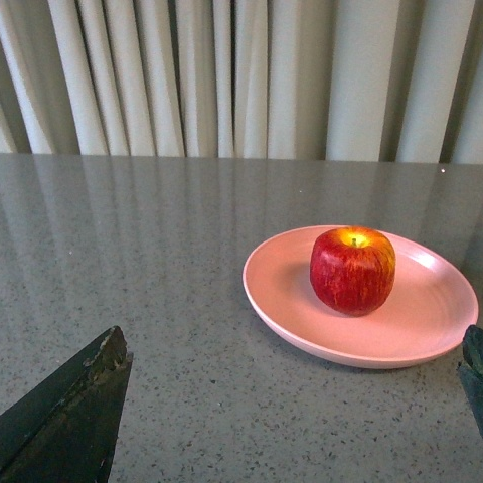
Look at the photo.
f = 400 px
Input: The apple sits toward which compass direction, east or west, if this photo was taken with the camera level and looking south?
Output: west
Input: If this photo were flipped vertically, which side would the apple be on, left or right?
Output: right
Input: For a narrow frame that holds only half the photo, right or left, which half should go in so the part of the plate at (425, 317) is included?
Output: right
